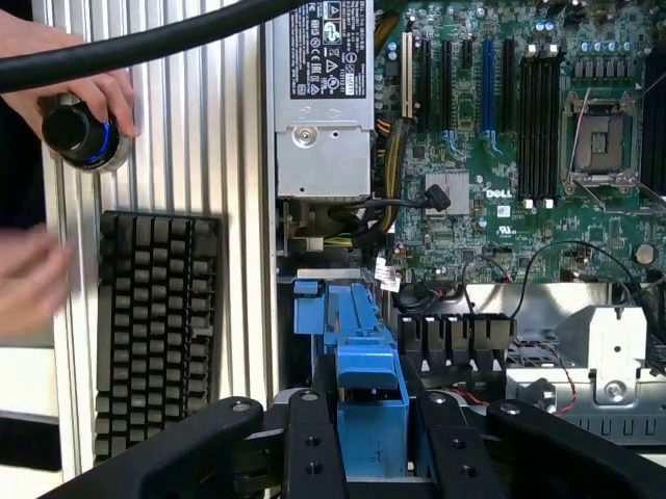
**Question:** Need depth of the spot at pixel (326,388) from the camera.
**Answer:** ~11.9cm

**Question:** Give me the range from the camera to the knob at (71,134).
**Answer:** ~39.1cm

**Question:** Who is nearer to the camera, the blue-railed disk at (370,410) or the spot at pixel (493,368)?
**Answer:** the blue-railed disk at (370,410)

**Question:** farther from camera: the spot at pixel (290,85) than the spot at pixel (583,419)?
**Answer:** no

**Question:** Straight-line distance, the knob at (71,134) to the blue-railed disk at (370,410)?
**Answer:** ~41.5cm

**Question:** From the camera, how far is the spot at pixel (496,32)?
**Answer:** ~40.9cm

